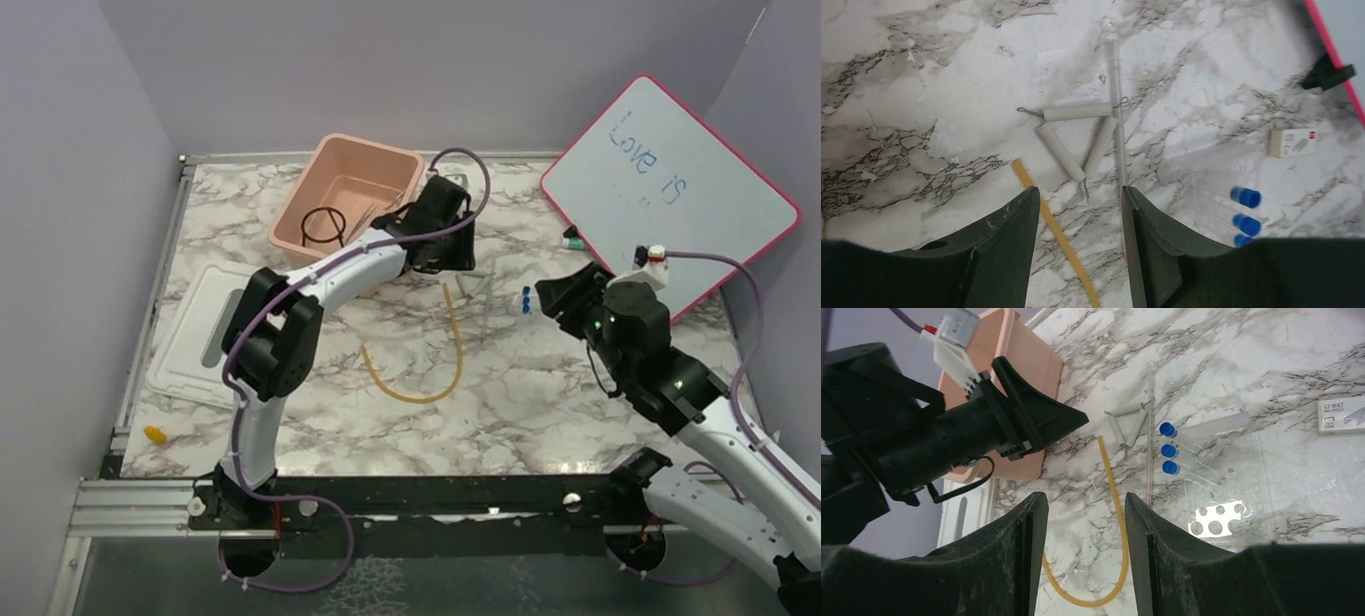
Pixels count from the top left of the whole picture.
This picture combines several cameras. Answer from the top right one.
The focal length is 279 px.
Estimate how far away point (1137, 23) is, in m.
0.236
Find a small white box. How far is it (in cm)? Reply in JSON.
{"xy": [1294, 141], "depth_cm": 30.2}
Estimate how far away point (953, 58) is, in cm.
19.5
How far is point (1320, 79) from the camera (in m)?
0.295
